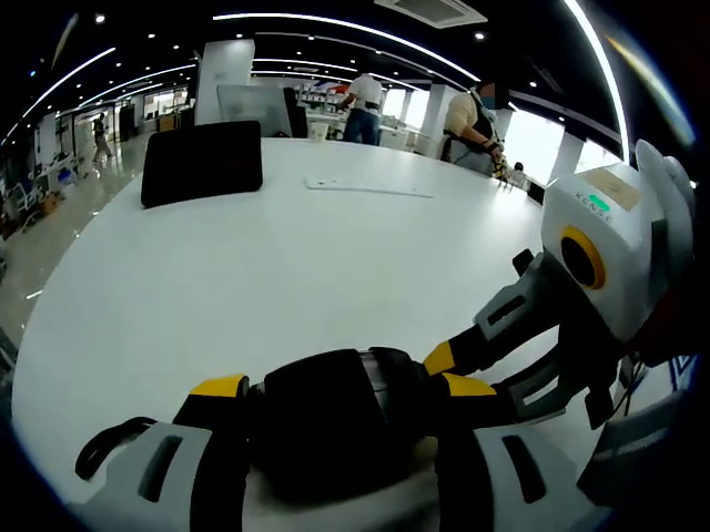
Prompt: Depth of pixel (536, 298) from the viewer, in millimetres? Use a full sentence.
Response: The camera sees pixel (536, 298) at a depth of 98 millimetres.

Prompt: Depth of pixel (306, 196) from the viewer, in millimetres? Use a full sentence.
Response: The camera sees pixel (306, 196) at a depth of 399 millimetres.

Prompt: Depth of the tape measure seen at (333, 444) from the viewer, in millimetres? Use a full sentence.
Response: The camera sees the tape measure seen at (333, 444) at a depth of 59 millimetres.

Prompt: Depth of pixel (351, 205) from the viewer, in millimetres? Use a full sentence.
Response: The camera sees pixel (351, 205) at a depth of 400 millimetres.

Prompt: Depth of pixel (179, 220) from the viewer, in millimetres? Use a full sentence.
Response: The camera sees pixel (179, 220) at a depth of 278 millimetres.

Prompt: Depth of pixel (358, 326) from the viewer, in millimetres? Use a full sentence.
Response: The camera sees pixel (358, 326) at a depth of 207 millimetres.

